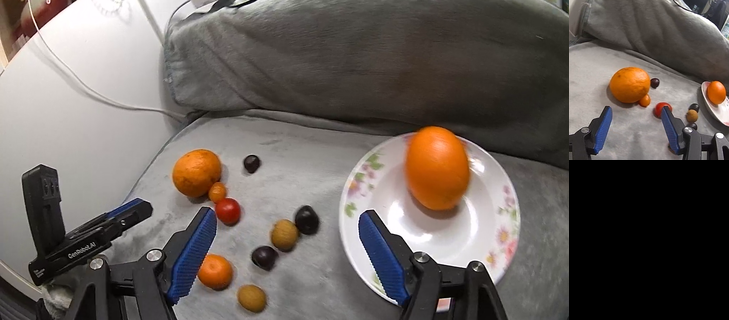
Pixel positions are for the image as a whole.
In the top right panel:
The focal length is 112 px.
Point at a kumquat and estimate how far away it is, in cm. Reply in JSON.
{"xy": [644, 100], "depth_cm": 20.8}
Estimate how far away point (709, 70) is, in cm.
32.1
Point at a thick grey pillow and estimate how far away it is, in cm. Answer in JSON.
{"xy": [657, 22], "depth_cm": 26.0}
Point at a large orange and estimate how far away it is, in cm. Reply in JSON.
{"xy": [630, 84], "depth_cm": 17.0}
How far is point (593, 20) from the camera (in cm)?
23.6
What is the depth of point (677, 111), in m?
0.232
